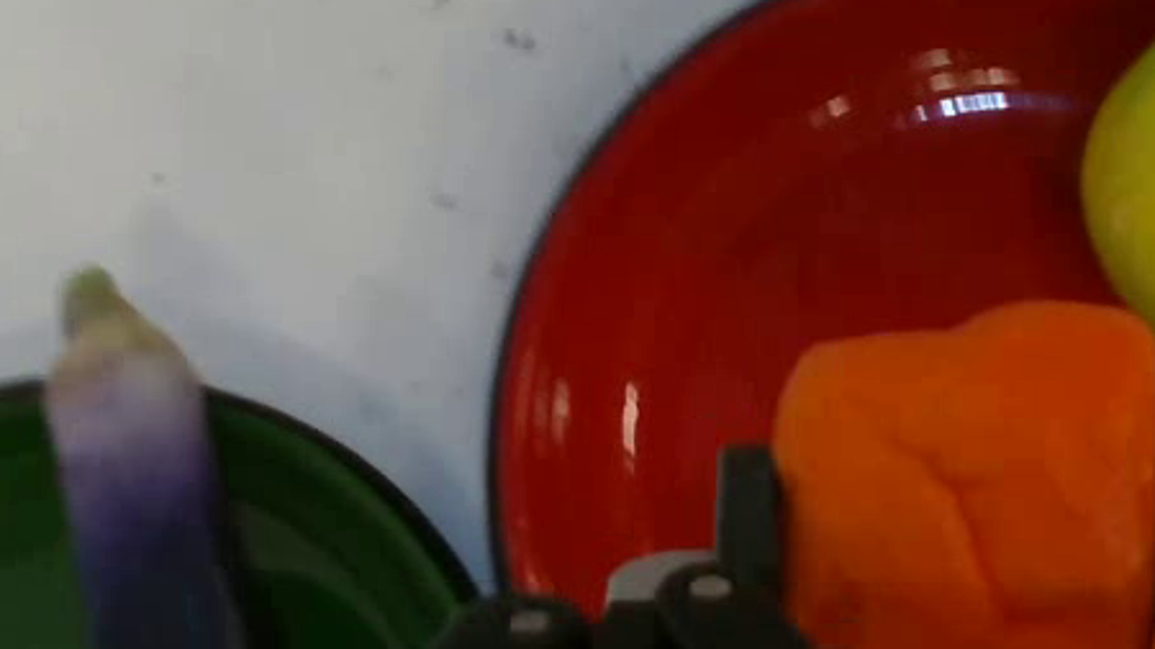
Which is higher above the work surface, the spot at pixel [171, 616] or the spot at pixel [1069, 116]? The spot at pixel [171, 616]
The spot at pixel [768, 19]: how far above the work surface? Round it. 4 cm
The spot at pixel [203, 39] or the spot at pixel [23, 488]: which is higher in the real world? The spot at pixel [23, 488]
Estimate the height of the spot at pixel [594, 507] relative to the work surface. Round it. 2 cm
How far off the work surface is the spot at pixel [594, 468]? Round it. 2 cm
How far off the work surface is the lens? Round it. 36 cm
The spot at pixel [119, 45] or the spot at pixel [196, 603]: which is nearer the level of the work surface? The spot at pixel [119, 45]
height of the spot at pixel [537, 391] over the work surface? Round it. 3 cm
